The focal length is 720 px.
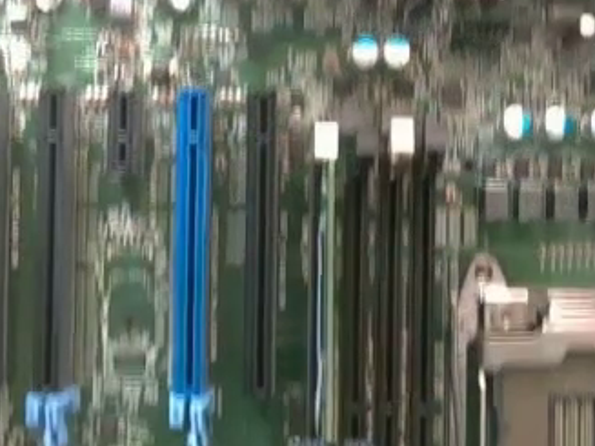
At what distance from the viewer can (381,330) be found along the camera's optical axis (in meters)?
0.216

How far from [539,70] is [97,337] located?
0.157 metres

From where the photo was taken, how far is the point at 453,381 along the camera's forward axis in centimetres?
21.5

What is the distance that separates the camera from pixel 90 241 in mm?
217

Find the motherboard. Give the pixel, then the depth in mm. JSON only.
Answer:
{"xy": [139, 244], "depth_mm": 217}

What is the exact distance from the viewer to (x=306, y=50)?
8.55 inches

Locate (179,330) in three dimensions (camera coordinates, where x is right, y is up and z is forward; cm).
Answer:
(-3.4, -3.1, 21.0)

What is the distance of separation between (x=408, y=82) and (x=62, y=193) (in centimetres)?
10.9

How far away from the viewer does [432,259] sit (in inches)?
8.53

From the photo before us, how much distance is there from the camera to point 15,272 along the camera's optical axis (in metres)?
0.216

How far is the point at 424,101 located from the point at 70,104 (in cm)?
10.7

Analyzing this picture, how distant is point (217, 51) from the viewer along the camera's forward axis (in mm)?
217

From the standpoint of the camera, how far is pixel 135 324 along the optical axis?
0.712 ft

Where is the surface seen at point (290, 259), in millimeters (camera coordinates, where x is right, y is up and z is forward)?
(-2, -11, 217)

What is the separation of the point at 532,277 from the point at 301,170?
77 mm
